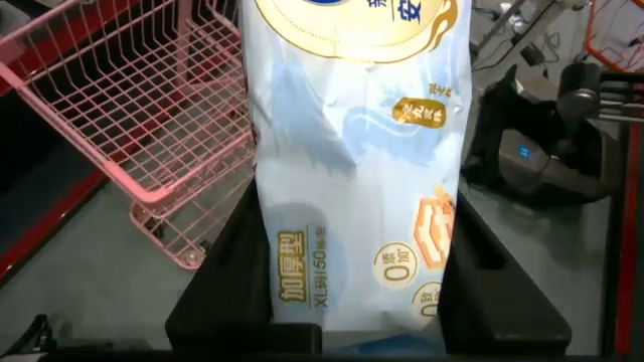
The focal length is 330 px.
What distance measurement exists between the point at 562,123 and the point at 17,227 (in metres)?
1.822

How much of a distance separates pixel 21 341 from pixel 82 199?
1.270 ft

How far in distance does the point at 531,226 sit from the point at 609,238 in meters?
0.397

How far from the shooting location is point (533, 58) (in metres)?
1.734

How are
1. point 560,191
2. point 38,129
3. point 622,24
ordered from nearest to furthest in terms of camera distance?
point 38,129, point 560,191, point 622,24

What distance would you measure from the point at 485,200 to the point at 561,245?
0.391 m

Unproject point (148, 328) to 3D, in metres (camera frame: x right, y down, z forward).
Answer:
(-0.499, 0.427, 0.987)

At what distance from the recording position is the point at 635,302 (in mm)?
1262

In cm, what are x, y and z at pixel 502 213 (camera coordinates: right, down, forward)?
(76.0, 11.9, 134.4)

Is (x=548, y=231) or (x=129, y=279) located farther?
(x=548, y=231)

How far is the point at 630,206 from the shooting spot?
4.713ft

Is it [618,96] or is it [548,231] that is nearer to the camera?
[618,96]

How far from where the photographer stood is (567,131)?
1238 mm

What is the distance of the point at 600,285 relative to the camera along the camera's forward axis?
1364 millimetres

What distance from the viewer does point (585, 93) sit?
1.061 meters

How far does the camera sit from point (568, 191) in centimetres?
124.3

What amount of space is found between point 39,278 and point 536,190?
170.1 cm

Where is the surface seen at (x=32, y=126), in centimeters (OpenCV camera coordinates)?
(-77.9, -16.2, 91.3)

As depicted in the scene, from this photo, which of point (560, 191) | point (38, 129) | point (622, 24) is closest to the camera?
point (38, 129)

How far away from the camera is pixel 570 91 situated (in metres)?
1.096

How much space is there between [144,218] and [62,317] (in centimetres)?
34.5

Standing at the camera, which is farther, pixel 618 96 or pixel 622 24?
pixel 622 24

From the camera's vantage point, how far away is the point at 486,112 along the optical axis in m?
1.352
